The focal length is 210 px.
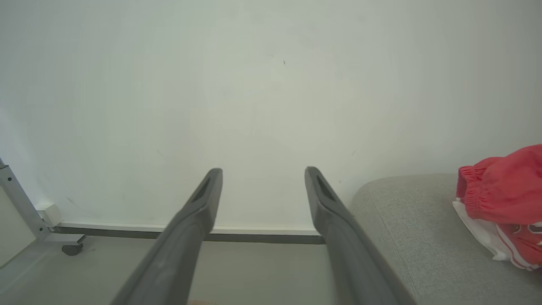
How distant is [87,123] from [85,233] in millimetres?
467

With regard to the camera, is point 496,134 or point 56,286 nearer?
point 496,134

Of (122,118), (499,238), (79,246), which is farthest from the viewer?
(79,246)

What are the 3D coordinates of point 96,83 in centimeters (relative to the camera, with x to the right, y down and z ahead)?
(-48.9, -19.0, 57.0)

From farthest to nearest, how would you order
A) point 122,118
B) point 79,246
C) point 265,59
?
point 79,246 > point 122,118 > point 265,59

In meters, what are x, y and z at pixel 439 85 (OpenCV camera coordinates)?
(0.398, -0.155, 0.483)

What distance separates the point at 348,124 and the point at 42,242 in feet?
3.63

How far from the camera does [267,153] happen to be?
0.61 m

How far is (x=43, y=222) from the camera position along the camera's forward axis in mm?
699

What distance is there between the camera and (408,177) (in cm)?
46.0

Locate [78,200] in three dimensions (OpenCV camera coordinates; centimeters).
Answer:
(-70.9, 18.2, 74.8)

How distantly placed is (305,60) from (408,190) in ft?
1.19

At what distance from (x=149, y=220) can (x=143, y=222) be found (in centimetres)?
3.1

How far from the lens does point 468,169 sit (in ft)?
0.98

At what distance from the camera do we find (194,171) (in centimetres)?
65.8

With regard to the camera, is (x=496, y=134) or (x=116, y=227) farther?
(x=116, y=227)

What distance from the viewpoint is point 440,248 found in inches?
11.17

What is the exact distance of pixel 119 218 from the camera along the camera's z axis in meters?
0.77

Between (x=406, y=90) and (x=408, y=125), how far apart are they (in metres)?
0.09

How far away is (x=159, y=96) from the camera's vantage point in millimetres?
570

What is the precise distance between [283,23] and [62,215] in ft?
3.42

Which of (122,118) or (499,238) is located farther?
(122,118)

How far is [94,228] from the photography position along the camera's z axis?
77.7 cm
